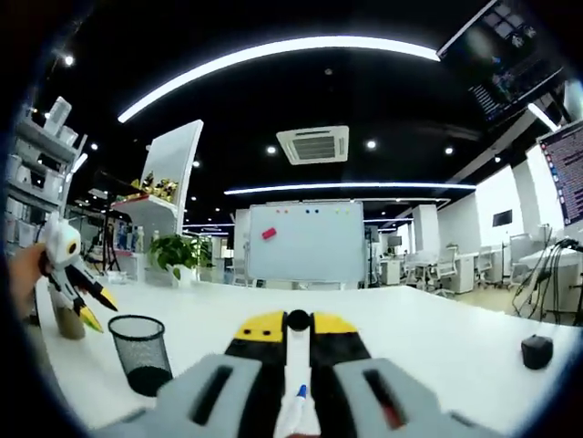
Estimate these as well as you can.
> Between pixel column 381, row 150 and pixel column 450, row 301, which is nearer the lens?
Pixel column 450, row 301
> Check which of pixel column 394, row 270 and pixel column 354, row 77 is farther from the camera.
Pixel column 394, row 270
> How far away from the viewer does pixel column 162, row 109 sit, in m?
1.96 metres
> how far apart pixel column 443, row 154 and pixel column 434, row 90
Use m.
1.82 metres
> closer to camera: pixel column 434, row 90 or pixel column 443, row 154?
Pixel column 434, row 90
